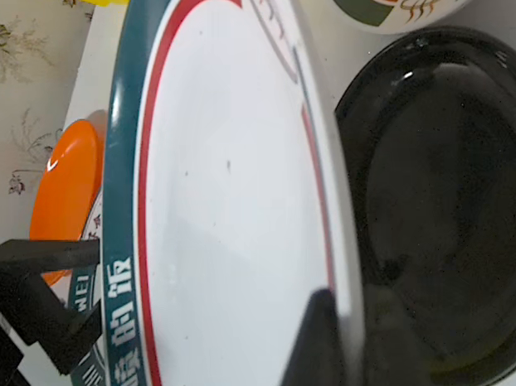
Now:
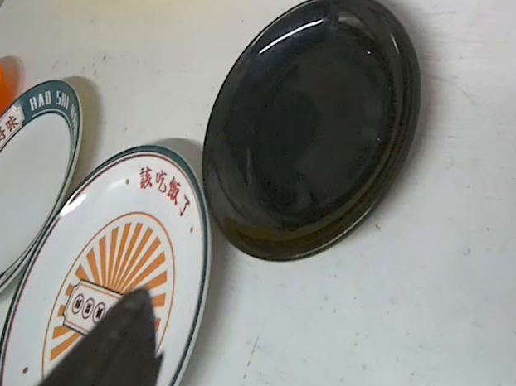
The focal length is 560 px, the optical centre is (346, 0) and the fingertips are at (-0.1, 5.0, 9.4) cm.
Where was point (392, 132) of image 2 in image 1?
out of view
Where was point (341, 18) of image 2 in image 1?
[445, 65]
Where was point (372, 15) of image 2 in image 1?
[486, 55]
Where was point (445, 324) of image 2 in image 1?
out of view
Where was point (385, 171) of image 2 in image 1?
out of view
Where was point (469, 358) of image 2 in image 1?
out of view
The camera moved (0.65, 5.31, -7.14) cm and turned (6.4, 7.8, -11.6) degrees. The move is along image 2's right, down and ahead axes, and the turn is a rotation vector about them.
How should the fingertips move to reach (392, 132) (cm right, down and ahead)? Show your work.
Same point in image 1: out of view, so can't triangulate
Estimated depth ≈ 28.9 cm
Right of the camera ≈ 2.3 cm
Down from the camera ≈ 6.4 cm
Offset = (right, down, depth) - fingertips = (2.3, 6.4, 28.9) - (-0.1, 5.0, 9.4) = (2.4, 1.4, 19.5) cm
Would closing now pinch that exact spot? no
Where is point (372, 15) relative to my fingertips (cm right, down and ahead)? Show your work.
Same point in image 1: (486, 55)
Lens distortion: small
With the camera's turn undone = (486, 55) rotated by (-6.4, -7.8, 11.6) degrees = (390, 136)
Disparity in y = 136 - 15 = 121 px
Pixels from centre = 136 - 0 = 136 px
Depth = (focal length × move down - pixels from centre × move ahead) / disparity = (560 × 5.31 - 136 × (-7.14)) / 121 = (2973.6 - (-971.04)) / 121 = 3944.64 / 121 = 32.6 cm
Right of the camera = (x - centre x) × depth / focal length = (372 - 346) × 32.6 / 560 = 1.5 cm
Down from the camera = (y - centre y) × depth / focal length = (15 - 0) × 32.6 / 560 = 0.9 cm
Offset = (right, down, depth) - fingertips = (1.5, 0.9, 32.6) - (-0.1, 5.0, 9.4) = (1.6, -4.1, 23.2) cm
Would closing now pinch that exact spot? no
